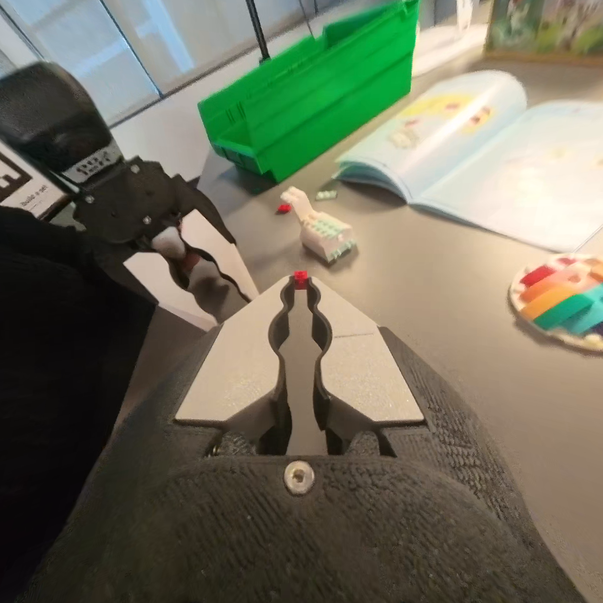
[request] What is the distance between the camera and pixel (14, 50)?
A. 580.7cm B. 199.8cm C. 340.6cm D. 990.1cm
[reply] B
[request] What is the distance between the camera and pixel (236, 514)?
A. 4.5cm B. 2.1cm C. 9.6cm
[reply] A
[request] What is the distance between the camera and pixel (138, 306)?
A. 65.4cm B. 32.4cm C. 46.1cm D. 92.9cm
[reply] B
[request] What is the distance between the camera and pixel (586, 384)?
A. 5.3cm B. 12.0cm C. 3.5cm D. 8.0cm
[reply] B
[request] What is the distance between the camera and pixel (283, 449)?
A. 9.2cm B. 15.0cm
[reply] B
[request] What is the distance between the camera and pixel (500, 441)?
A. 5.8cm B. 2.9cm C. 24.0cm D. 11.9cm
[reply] D
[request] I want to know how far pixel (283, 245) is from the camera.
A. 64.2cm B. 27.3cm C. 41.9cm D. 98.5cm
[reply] B
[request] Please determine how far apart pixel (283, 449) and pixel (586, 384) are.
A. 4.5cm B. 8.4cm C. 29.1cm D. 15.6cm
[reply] D
